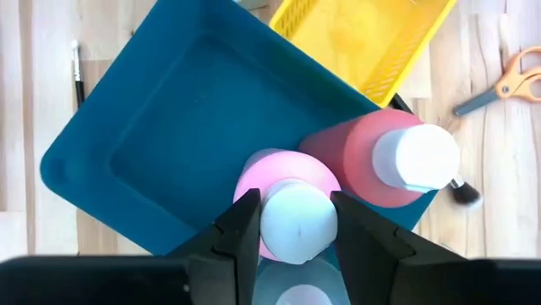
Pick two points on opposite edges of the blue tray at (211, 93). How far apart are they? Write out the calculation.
True span ~ 18.5 cm
Edges: (131, 239), (281, 37)
Span in the image = sqrt((281 - 131)**2 + (239 - 37)**2) = 252 px
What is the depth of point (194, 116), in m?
0.27
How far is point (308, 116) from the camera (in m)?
0.27
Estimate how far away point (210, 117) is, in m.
0.27
